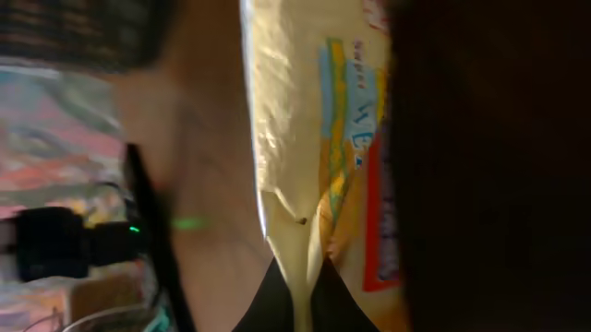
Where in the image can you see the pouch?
(287, 138)

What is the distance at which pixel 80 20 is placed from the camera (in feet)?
1.258

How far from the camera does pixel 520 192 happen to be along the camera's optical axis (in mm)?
129

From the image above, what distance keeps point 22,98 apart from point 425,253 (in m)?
0.990

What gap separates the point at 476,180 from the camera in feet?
0.466

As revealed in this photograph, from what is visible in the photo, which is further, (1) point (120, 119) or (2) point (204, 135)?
(1) point (120, 119)

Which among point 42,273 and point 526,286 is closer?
point 526,286

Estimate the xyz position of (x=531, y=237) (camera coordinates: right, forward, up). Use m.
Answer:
(0.102, 0.126, -0.031)

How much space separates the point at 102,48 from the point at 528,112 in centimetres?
49.5

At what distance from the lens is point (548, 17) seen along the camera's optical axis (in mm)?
123

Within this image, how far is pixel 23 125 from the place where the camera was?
80.0 centimetres

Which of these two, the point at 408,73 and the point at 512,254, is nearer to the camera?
the point at 512,254

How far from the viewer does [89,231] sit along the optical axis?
0.417 meters

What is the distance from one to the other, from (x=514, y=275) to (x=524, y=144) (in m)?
0.058

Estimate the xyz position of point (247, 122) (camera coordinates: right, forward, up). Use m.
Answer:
(-0.043, 0.289, 0.041)

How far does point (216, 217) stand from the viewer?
334mm

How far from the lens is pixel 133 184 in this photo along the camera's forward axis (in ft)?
1.666

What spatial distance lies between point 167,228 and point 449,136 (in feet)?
1.349
